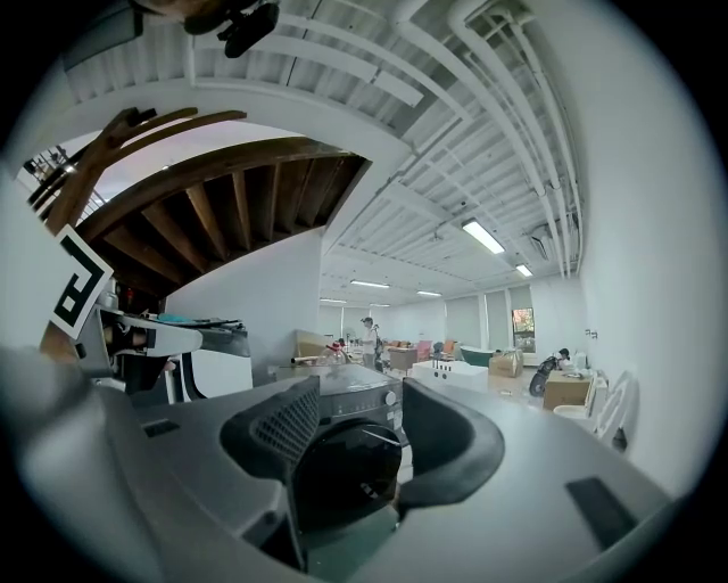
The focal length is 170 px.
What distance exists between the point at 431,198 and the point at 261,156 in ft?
5.906

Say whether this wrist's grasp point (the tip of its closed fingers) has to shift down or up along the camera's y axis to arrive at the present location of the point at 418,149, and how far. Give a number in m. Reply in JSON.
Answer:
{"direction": "up", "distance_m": 1.126}

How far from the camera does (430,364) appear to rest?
3.415m

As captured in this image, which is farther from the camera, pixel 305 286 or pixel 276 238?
pixel 305 286

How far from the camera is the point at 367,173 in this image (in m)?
1.242

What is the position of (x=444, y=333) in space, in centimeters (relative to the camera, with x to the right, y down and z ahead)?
(287.2, 130.4, 552.0)

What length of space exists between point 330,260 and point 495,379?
5009 millimetres

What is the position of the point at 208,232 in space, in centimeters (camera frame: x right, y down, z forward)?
(-113.8, -46.8, 98.8)

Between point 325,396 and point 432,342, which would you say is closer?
point 325,396

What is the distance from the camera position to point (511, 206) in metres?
1.659

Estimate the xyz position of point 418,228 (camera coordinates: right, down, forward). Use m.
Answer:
(0.863, -1.017, 2.430)

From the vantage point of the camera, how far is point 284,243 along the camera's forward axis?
1.950 metres

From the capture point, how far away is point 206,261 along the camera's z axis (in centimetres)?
141.5

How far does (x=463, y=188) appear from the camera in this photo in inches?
51.89

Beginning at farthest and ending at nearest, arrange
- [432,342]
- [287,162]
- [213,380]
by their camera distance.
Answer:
[432,342] > [287,162] > [213,380]

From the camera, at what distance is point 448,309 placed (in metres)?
5.764

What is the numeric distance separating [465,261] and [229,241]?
4.253 m

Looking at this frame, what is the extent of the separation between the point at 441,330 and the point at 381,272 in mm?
3152

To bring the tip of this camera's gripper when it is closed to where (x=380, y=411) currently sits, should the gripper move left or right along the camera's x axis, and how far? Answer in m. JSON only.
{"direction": "right", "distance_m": 0.096}

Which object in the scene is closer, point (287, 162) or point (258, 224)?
point (287, 162)

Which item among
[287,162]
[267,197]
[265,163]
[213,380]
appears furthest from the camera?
[267,197]

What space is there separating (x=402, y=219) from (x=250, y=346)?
2.481 m

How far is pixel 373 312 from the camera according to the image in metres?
7.221

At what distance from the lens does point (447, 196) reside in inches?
67.70

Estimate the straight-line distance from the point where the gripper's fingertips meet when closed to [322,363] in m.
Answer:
1.422

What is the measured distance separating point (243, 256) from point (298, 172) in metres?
1.149

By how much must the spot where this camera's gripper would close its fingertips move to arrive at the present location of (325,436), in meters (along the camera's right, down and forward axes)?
(-0.133, 0.509, 0.455)
